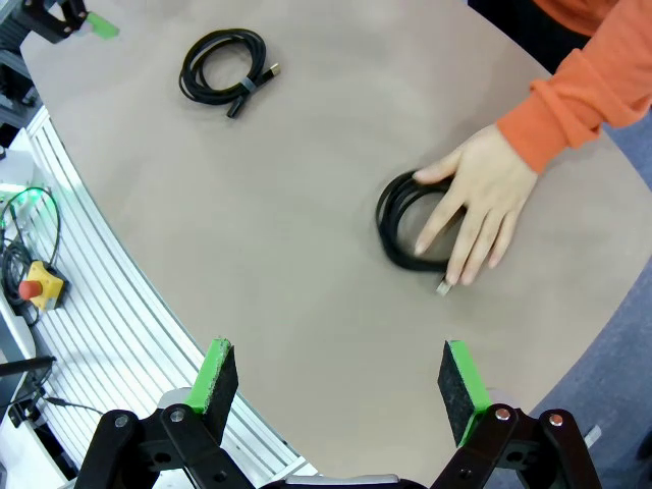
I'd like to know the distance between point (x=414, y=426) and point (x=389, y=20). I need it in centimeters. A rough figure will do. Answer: 54
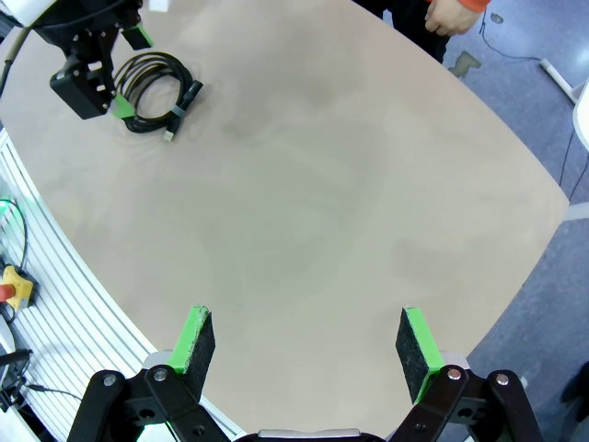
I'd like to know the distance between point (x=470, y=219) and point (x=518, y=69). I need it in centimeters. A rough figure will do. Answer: 151
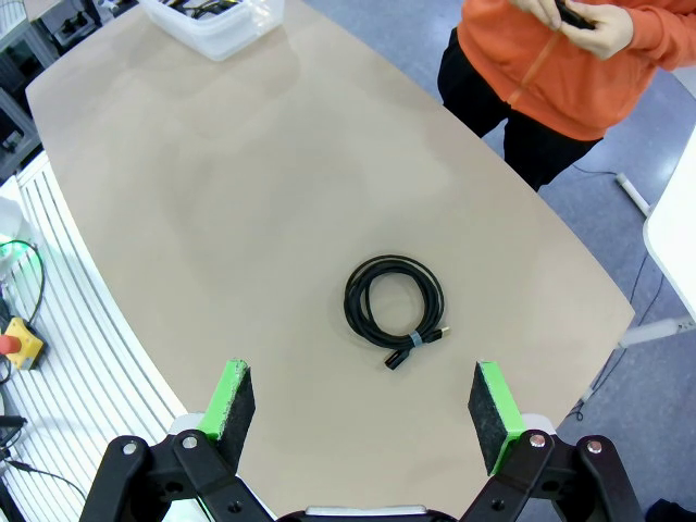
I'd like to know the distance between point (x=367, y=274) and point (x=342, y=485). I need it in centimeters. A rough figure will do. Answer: 28
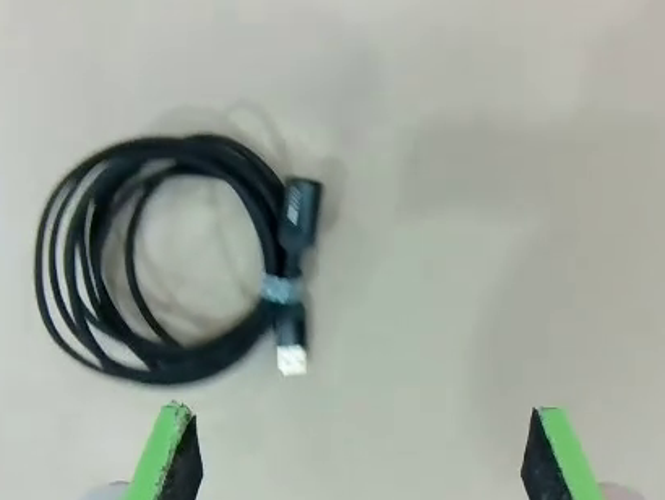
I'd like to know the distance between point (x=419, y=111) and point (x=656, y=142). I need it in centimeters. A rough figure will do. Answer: 11
